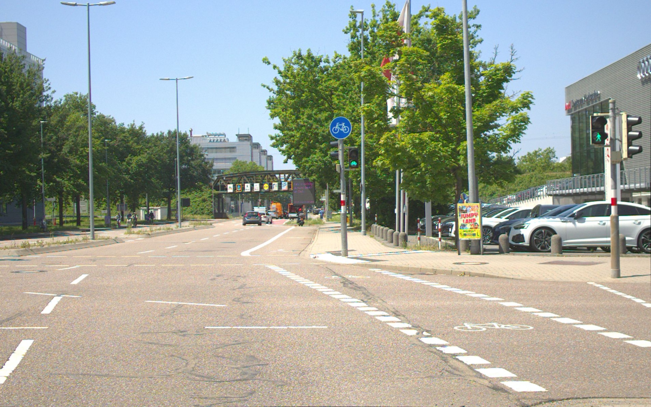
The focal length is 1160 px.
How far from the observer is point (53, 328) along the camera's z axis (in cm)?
1335

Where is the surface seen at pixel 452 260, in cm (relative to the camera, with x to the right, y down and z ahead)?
(290, 135, 2602)

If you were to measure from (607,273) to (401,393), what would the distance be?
14.2 m

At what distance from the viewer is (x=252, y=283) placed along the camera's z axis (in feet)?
68.3

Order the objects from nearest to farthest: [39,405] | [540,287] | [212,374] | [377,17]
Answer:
[39,405] → [212,374] → [540,287] → [377,17]

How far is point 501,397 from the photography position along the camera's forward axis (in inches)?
341

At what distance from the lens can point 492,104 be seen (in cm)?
3197

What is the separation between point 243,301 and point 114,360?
6167 millimetres

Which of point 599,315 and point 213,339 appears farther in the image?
point 599,315

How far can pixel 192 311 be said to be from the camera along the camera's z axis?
15.1 m

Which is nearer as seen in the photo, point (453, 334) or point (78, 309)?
point (453, 334)

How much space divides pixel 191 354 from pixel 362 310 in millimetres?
4427

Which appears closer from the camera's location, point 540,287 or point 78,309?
point 78,309

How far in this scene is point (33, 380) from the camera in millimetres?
9574

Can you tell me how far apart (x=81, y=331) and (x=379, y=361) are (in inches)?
158

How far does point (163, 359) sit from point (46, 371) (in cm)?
121

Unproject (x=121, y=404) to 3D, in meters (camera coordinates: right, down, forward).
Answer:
(-1.46, 1.47, 8.40)

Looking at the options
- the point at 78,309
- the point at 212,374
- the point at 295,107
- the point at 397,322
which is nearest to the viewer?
the point at 212,374

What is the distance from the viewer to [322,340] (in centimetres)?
1221

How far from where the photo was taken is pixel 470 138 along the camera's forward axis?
32683mm

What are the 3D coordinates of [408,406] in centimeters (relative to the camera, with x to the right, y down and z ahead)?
(61, 149, 842)

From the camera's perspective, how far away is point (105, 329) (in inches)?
522

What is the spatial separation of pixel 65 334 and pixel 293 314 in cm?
314
